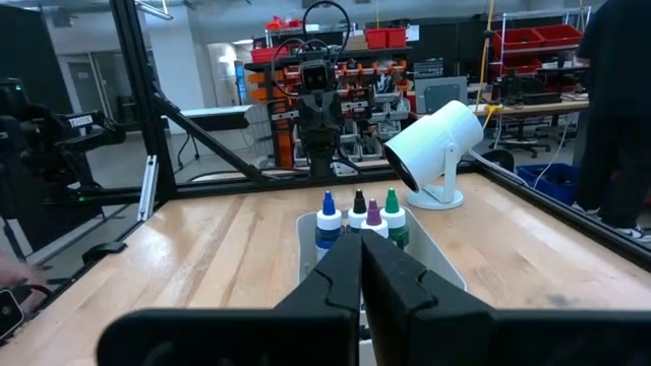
Looking through the camera, the point at column 430, row 73 is about 3598 millimeters away.
From the camera's viewpoint, the farther of the point at column 153, row 113 and the point at column 530, row 155 is the point at column 530, row 155.
The camera sees the point at column 468, row 173 at a depth of 761 millimeters.
The camera is separated from the point at column 547, row 222 by 507 millimeters.
